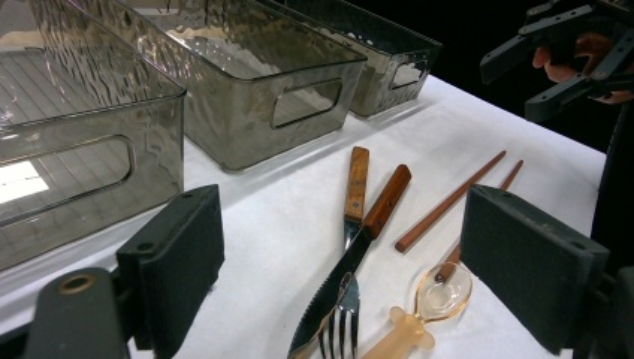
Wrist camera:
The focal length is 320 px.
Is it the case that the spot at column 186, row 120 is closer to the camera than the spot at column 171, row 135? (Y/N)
N
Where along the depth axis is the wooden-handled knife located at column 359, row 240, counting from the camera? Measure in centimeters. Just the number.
21.1
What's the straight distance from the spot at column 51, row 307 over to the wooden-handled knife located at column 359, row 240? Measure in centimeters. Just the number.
17.4
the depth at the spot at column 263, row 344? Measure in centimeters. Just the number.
15.6
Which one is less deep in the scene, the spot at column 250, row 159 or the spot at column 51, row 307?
spot at column 51, row 307
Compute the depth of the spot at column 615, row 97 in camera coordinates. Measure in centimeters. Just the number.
26.4
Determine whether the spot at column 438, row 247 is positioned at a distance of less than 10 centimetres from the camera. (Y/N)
N
